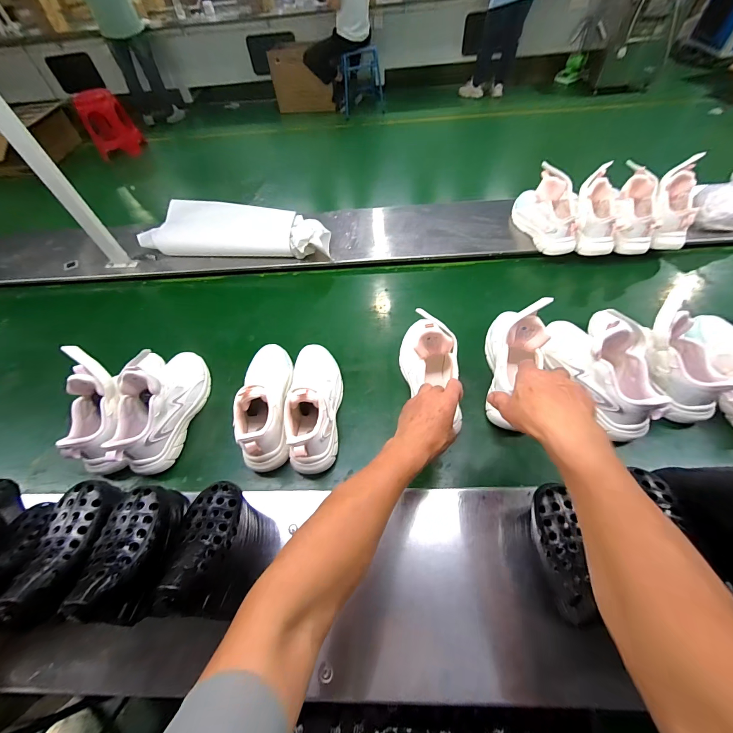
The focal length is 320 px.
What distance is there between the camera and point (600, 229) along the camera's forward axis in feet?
2.456

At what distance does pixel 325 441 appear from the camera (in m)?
0.531

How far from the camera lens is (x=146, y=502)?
39.7 centimetres

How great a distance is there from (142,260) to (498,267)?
95.2cm

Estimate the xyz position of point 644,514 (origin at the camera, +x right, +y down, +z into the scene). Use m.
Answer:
(0.210, 0.112, 0.243)

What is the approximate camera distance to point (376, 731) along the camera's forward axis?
400 mm

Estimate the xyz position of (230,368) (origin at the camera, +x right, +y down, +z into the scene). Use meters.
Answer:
(-0.294, 0.005, 0.697)

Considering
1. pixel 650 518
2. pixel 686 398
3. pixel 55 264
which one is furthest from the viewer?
pixel 55 264

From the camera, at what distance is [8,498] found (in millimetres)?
455

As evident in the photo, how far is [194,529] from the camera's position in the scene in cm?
38.6

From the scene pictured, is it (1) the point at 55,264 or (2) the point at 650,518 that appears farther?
(1) the point at 55,264

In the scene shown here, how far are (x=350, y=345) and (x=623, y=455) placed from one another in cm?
54.4

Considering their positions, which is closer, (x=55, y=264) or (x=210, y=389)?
(x=210, y=389)

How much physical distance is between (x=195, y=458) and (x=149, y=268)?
603 mm

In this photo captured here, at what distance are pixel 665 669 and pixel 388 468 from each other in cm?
24.6

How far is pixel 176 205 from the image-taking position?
85.1cm

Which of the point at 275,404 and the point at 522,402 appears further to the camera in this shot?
the point at 275,404

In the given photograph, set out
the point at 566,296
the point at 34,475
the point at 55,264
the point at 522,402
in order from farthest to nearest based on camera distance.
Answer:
the point at 55,264, the point at 566,296, the point at 34,475, the point at 522,402

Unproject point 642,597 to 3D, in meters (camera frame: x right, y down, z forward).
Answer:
(0.195, 0.164, 0.228)

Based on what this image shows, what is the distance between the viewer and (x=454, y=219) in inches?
35.78

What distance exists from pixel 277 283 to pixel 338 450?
0.481 m

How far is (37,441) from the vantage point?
2.780 ft

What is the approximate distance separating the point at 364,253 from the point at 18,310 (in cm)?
91.0
